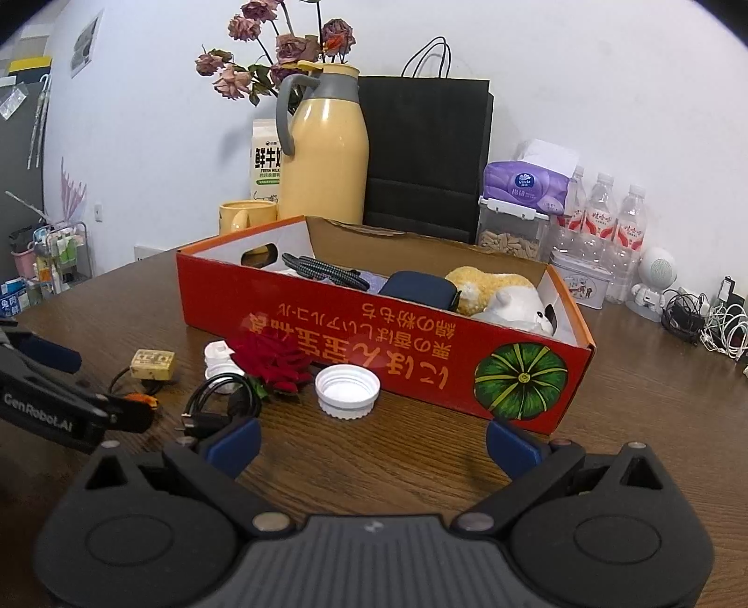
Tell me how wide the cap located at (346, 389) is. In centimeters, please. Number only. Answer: 3.9
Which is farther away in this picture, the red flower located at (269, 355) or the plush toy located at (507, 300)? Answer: plush toy
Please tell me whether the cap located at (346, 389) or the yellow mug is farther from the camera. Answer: yellow mug
